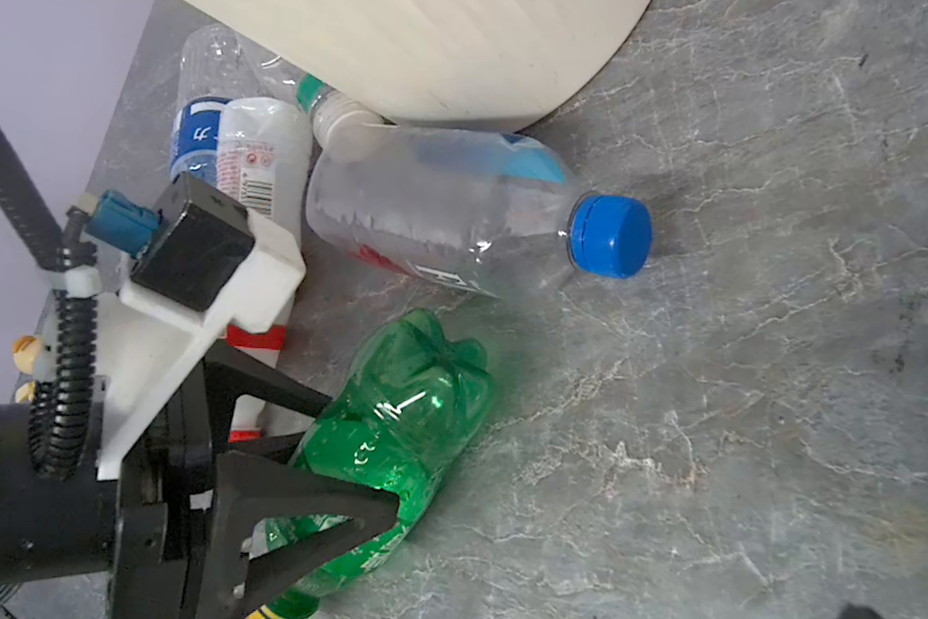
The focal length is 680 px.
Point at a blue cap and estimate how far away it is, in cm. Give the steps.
Location: (613, 222)
Edge pixels: (570, 231), (652, 241)
Apparent size = sqrt((652 - 570)^2 + (241 - 231)^2) = 83 px
Real size ≈ 3.3 cm
Distance from the camera = focal length * real size / apparent size = 680 * 3.3 / 83 = 27.0 cm
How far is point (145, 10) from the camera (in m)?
0.76
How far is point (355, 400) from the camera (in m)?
0.29
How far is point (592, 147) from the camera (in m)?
0.33
